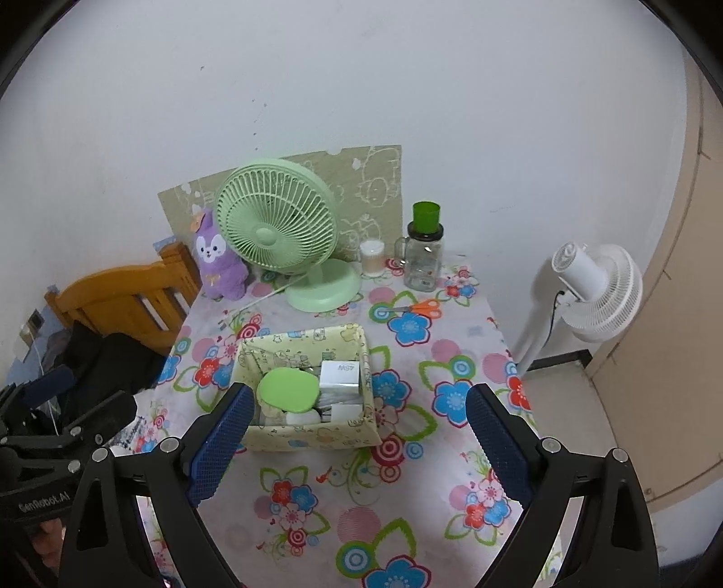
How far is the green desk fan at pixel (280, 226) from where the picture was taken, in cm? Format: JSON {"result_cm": 39.0}
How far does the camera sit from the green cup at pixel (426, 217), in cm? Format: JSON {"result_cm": 47.5}
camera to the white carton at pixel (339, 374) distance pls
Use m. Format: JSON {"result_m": 0.391}
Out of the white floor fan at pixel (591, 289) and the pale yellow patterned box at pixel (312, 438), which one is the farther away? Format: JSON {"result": "white floor fan"}
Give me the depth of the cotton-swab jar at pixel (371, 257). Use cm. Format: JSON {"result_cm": 60.3}
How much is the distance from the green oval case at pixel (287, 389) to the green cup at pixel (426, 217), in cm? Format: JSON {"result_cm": 37.4}
